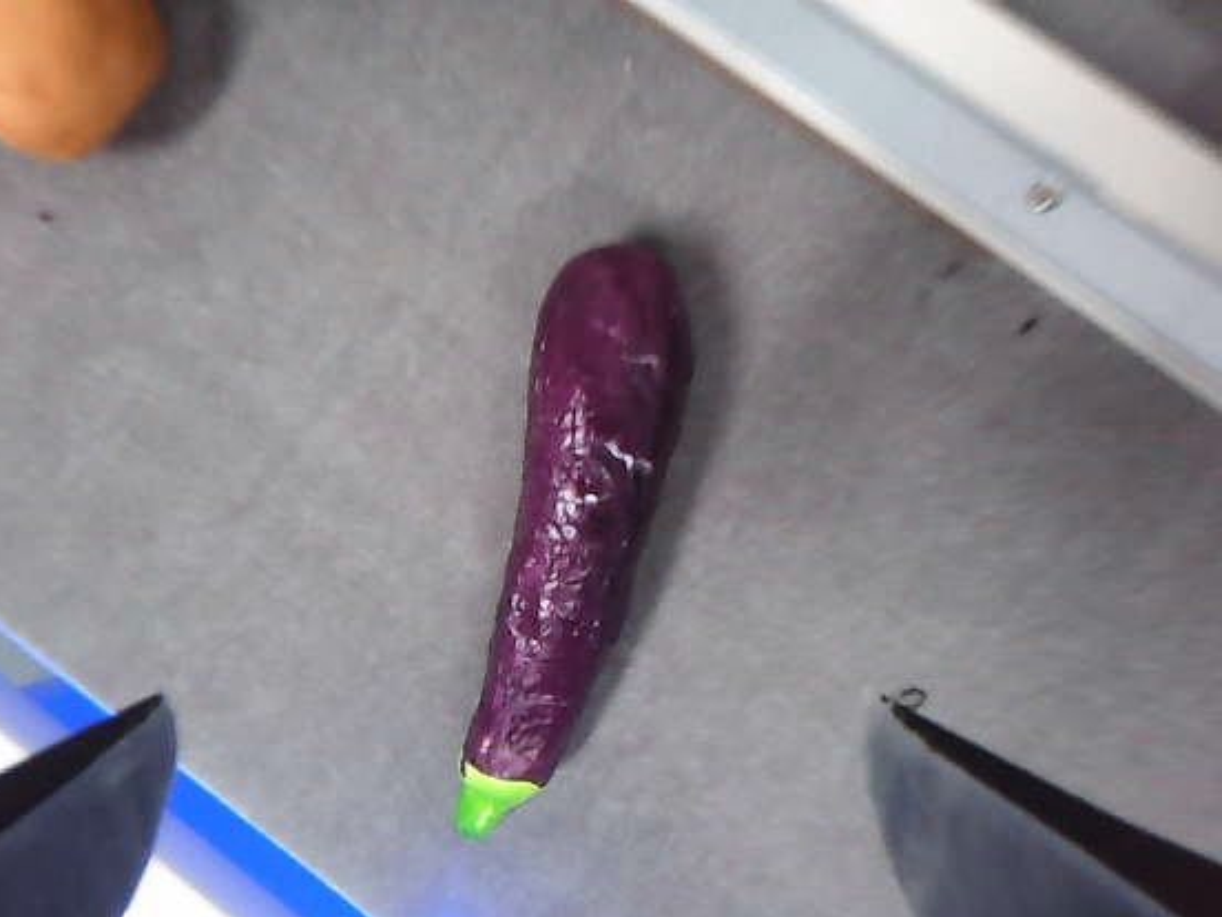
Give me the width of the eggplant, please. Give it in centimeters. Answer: 3.4 cm
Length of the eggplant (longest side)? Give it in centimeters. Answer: 15.5 cm
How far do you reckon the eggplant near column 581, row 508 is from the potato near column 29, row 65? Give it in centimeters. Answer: 17.4 cm
